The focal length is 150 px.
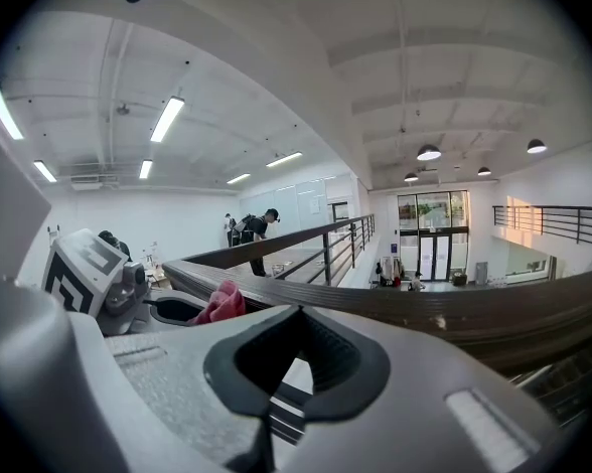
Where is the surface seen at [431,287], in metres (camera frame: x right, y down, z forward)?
(6.138, 2.386, 5.332)

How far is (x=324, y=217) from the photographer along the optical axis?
15.616 ft

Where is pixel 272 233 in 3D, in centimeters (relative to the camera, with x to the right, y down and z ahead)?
(-90.1, -9.6, 574.9)

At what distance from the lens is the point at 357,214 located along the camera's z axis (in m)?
4.194

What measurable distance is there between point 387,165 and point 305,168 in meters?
3.919

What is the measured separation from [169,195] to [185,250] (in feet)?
6.807

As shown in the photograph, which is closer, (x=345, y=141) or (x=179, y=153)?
(x=345, y=141)

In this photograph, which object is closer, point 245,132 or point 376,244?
point 245,132

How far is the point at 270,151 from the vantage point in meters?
4.687

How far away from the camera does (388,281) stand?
631.4 cm

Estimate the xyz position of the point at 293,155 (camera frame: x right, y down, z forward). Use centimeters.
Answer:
(-7.9, -211.6, 367.6)

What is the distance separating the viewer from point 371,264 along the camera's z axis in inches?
110.17

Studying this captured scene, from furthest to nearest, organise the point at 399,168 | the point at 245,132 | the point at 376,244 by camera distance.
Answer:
the point at 399,168, the point at 376,244, the point at 245,132

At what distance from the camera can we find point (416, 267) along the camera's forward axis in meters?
6.027

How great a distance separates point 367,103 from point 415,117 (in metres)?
1.494

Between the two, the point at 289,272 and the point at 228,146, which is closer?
the point at 289,272

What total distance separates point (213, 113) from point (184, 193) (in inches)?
139.59

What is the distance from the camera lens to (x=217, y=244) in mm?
6127

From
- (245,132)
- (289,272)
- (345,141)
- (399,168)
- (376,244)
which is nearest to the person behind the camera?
(289,272)

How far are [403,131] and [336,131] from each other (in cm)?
214.4

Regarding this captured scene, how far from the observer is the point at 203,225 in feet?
18.481

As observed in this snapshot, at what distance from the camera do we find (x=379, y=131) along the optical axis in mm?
3576

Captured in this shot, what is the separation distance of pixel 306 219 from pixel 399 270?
4922 mm
